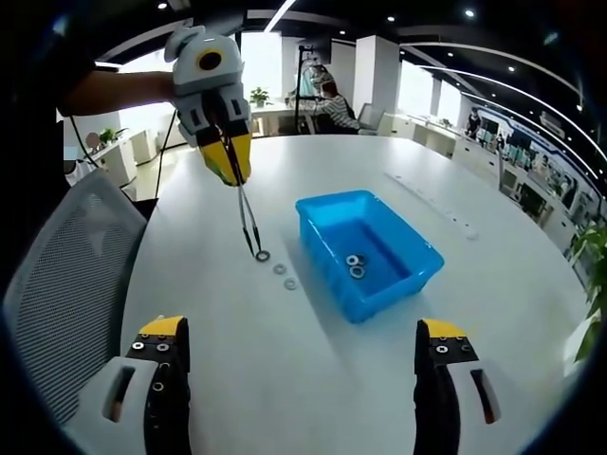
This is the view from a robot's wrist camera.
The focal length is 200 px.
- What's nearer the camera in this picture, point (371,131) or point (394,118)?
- Point (371,131).
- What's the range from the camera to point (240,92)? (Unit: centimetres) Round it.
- 18 cm.
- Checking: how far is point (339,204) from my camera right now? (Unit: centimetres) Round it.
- 29 cm.
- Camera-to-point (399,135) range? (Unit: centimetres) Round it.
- 286 cm.
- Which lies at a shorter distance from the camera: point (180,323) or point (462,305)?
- Point (180,323).
